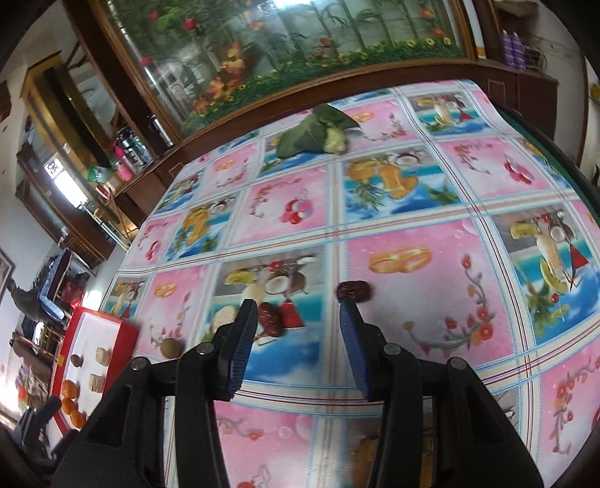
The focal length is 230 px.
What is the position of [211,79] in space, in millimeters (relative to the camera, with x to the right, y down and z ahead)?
(-469, -920, 948)

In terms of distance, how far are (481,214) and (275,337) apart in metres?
0.218

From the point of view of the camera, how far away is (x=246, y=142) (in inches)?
17.97

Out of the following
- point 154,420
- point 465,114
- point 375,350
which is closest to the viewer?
point 154,420

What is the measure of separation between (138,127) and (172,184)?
111.5 centimetres

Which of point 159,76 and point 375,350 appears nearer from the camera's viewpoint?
point 375,350

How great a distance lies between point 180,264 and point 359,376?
0.295m

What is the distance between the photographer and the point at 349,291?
0.531ft

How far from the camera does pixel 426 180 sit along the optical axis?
0.219 m

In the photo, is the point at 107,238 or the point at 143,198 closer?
the point at 143,198

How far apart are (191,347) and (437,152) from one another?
1.210 feet

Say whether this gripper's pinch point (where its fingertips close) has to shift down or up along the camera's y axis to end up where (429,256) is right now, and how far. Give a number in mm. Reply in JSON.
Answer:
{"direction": "up", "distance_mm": 29}

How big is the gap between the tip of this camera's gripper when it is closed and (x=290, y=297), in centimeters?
6.7

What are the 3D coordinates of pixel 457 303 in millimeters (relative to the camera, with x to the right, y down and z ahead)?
(115, 40, 134)

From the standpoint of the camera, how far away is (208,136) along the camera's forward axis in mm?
1161

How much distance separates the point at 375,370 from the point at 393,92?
45.7 cm

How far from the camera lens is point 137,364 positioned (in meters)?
0.061

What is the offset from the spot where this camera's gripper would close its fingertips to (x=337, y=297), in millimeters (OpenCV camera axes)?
(29, 1, 39)

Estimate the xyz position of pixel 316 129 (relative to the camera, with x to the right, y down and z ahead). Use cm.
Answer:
(2.8, -17.3, 30.6)

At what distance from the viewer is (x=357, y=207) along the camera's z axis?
234 mm

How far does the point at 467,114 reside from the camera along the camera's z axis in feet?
0.871

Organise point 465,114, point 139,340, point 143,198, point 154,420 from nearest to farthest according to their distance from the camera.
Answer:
point 154,420
point 139,340
point 465,114
point 143,198

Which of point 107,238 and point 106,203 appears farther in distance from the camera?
point 107,238

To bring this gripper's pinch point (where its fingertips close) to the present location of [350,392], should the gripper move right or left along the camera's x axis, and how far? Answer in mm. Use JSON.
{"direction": "right", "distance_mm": 34}

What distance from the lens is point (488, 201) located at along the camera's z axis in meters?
0.169

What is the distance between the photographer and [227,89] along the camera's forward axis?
0.999m

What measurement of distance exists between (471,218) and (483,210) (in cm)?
2.0
